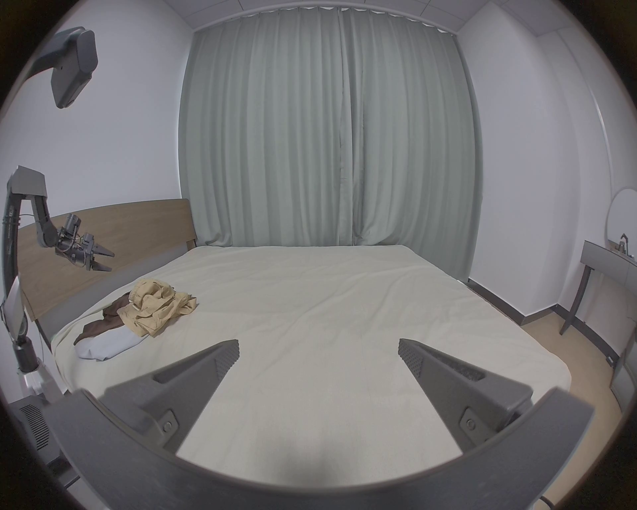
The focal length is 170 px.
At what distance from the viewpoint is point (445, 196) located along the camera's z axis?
126.4cm

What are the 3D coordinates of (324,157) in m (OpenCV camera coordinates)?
(0.056, -0.776, 1.266)

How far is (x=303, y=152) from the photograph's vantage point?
1.25 metres

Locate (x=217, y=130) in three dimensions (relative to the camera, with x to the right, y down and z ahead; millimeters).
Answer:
(-877, -1092, 1171)

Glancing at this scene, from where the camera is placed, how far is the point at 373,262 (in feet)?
3.46

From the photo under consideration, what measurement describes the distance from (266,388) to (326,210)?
51.45 inches

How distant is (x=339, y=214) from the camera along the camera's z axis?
4.545ft

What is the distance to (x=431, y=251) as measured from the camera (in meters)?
1.42

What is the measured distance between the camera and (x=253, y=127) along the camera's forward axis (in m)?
1.17

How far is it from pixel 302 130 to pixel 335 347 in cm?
146.5

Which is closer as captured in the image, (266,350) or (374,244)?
(266,350)

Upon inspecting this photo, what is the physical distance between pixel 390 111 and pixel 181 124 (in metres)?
1.85

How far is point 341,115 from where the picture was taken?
112.4 centimetres

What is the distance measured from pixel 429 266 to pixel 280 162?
4.376 ft

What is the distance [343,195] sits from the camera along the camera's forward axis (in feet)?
4.34

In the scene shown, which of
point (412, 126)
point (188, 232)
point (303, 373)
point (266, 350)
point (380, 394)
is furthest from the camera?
point (188, 232)

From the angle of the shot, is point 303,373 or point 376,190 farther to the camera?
point 376,190

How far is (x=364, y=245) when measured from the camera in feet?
4.73

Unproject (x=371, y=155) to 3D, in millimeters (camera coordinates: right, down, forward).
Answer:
(422, -789, 1220)

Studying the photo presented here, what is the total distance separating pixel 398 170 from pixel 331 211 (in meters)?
0.65

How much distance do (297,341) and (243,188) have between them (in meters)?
1.36

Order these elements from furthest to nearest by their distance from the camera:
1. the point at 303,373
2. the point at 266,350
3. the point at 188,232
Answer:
the point at 188,232, the point at 266,350, the point at 303,373

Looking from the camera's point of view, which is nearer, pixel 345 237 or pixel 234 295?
pixel 234 295
